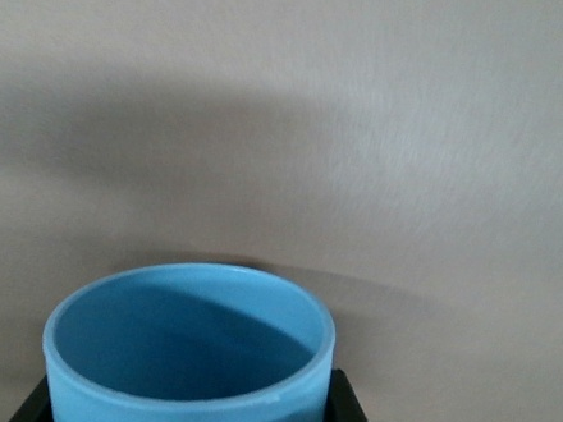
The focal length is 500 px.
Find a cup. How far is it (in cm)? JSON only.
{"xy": [190, 370], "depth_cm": 17.3}
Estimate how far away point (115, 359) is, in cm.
16.0
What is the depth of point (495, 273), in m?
0.18
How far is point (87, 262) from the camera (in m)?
0.19
